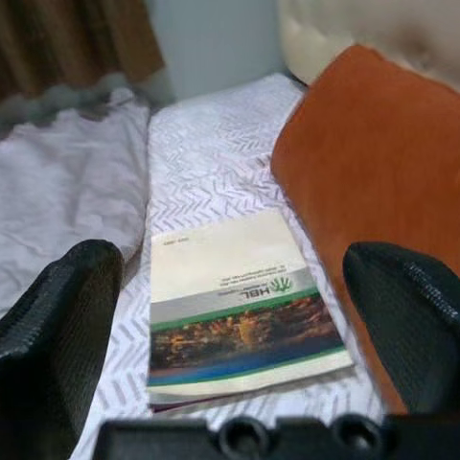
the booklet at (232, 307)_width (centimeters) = 20
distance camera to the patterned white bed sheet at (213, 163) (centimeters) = 77
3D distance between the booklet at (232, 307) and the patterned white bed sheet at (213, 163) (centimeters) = 38
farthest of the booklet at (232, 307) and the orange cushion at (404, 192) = booklet
